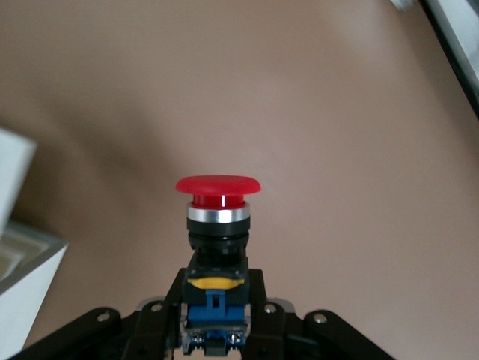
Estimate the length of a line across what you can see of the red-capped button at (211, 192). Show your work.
Physical span ~ 3.7 cm
Edge pixels: (181, 192), (256, 192)
Span in the image = 256 - 181 = 75 px
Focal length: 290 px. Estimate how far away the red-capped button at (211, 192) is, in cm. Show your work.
Distance from the camera = focal length * physical span / span in the image = 290 * 3.7 / 75 = 14.3 cm
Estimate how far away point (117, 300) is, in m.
0.417
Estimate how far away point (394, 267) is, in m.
0.462
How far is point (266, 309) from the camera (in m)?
0.116
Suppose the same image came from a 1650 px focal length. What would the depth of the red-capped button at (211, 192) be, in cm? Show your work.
Distance from the camera = focal length * physical span / span in the image = 1650 * 3.7 / 75 = 81.4 cm
